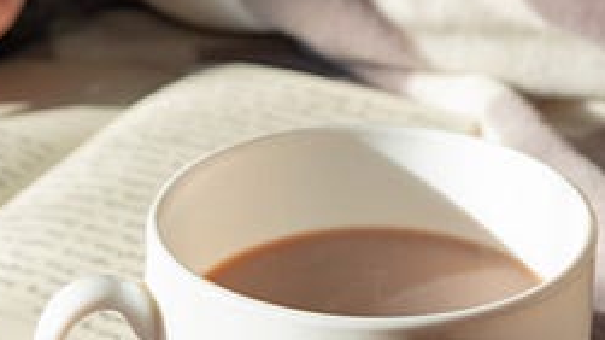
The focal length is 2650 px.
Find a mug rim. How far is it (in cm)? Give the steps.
Pixel: (377, 321)
Edge pixels: (145, 220), (594, 244)
Span in pixels = √((594 - 145)² + (244 - 220)²) = 450 px
Actual span ≈ 12.1 cm
Depth = focal length · actual span / span in pixels = 2650 · 12.1 / 450 = 71.3 cm
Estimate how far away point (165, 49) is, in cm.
107.2
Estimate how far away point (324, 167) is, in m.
0.774
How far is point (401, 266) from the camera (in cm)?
74.9
